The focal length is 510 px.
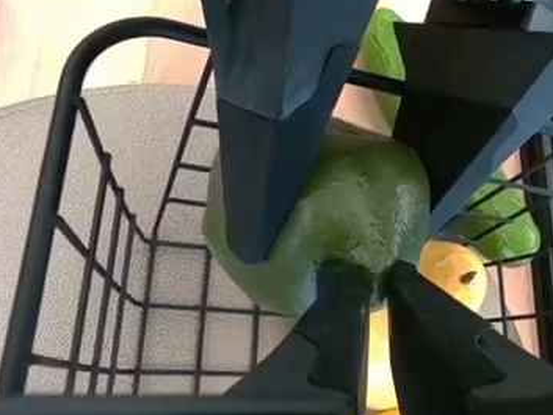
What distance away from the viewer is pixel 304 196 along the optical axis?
11.5 cm

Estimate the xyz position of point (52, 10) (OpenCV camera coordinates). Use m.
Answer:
(-0.106, -0.094, 0.253)

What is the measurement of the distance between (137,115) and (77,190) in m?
0.046

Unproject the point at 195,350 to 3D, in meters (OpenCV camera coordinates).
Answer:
(-0.037, 0.065, 0.234)

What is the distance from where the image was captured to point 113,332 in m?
0.225

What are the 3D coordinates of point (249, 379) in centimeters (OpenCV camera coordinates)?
(-0.3, 2.2, 6.4)

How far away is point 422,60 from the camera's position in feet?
0.484

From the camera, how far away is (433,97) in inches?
5.62

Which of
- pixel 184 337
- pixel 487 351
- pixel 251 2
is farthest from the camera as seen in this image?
pixel 184 337

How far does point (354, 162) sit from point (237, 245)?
33mm

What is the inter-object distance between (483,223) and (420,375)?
0.221 metres

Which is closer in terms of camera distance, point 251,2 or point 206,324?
point 251,2

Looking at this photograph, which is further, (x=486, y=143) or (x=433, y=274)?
(x=433, y=274)

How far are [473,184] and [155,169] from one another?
15.9cm

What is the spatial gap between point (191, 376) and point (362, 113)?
0.172 m

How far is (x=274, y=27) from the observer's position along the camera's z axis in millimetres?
90

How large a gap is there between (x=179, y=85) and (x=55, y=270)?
107mm

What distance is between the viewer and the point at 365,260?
0.110m

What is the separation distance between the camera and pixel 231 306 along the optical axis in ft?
0.805

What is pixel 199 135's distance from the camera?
0.261m

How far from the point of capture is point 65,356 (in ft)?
0.706

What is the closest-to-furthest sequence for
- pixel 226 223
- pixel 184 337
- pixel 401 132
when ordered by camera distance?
pixel 226 223 → pixel 401 132 → pixel 184 337
